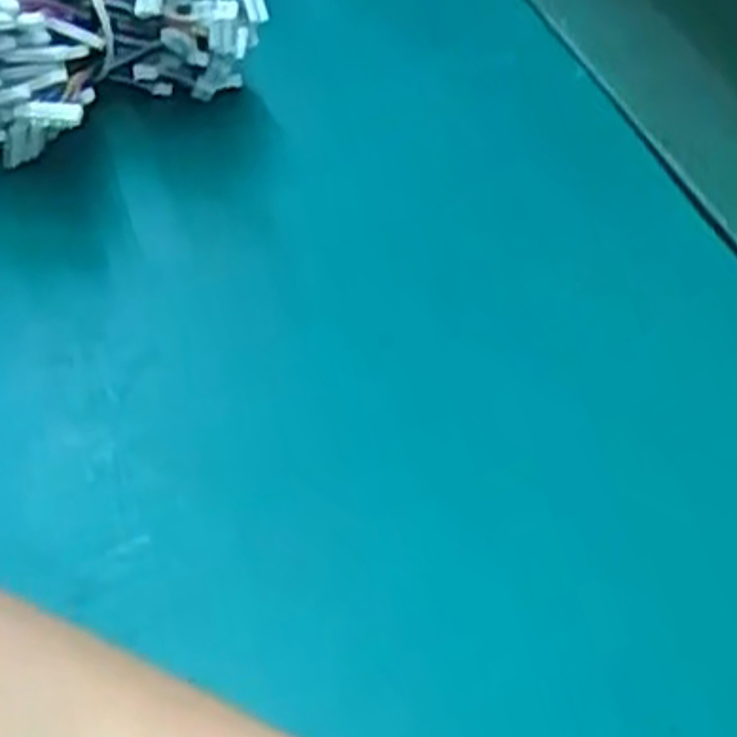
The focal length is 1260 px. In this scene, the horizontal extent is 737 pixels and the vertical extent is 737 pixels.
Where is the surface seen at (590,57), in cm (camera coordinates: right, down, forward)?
(8.6, -12.1, 49.7)

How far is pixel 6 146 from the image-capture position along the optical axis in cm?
41.3

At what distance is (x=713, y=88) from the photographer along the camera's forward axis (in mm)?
515

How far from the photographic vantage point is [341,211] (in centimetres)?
51.3

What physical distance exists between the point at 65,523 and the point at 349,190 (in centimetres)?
21.8

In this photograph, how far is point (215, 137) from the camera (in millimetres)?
468

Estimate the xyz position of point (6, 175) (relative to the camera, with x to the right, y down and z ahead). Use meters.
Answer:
(-0.124, -0.066, 0.424)

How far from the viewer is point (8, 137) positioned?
1.341ft

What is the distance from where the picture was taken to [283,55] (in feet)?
1.495

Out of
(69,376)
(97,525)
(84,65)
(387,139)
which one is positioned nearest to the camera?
(97,525)

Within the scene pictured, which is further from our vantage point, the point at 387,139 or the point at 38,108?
the point at 387,139

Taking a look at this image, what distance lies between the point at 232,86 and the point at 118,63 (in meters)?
0.044

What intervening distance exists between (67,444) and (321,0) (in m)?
0.210

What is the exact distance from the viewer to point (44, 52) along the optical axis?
391 millimetres

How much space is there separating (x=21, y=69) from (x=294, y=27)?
0.109 m

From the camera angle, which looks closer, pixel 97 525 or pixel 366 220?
pixel 97 525

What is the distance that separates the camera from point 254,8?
440mm

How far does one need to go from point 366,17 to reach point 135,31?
0.342ft

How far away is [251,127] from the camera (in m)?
0.472

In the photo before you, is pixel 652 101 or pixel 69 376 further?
pixel 652 101

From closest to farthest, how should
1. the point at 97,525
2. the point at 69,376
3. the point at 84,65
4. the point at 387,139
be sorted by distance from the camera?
1. the point at 97,525
2. the point at 69,376
3. the point at 84,65
4. the point at 387,139

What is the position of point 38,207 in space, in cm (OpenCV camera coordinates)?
(-11.2, -5.5, 42.1)

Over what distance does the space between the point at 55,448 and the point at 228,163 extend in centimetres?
16.1
